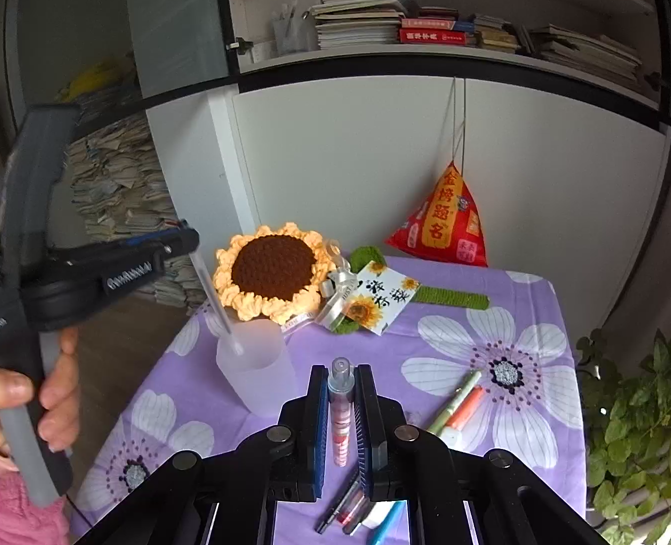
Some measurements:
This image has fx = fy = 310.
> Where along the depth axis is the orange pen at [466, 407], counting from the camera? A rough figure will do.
approximately 295mm
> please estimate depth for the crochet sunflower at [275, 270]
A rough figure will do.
approximately 437mm
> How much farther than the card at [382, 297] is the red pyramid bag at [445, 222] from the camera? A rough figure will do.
approximately 117mm
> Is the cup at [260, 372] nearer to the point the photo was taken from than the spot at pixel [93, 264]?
nope
